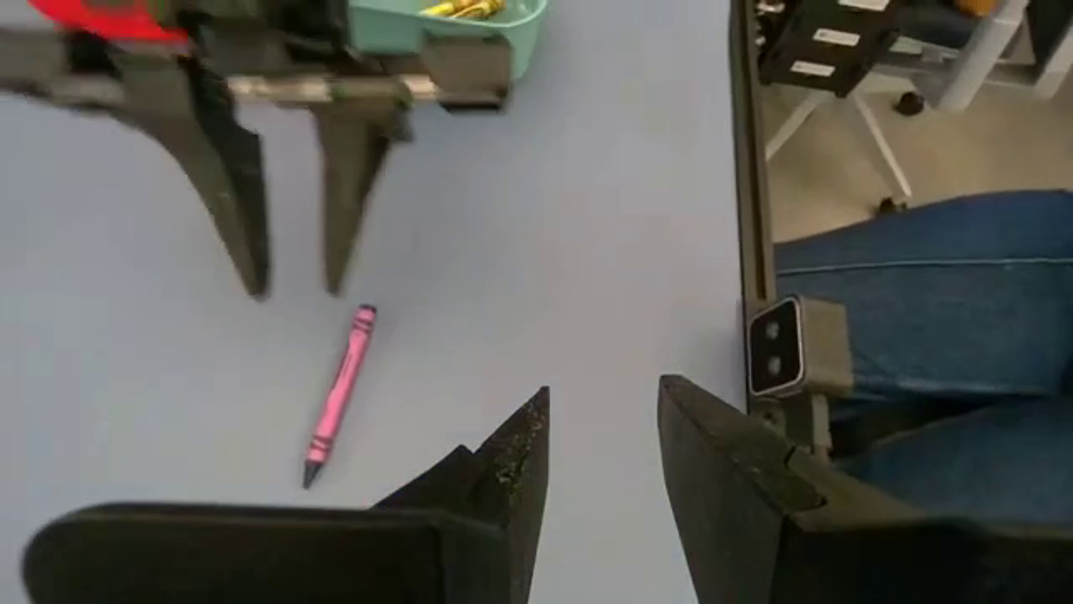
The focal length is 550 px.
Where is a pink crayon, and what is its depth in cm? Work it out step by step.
Location: (362, 321)
Endpoints: (307, 486), (369, 305)
Apparent span = sqrt((369 - 307)^2 + (486 - 305)^2) = 191 px
Real span ≈ 9.1 cm
Depth = focal length * real span / apparent span = 550 * 9.1 / 191 = 26.2 cm
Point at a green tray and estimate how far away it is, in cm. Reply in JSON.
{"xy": [389, 27], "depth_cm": 28.6}
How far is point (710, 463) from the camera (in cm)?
7.8
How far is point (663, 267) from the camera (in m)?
0.318
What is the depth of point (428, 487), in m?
0.062
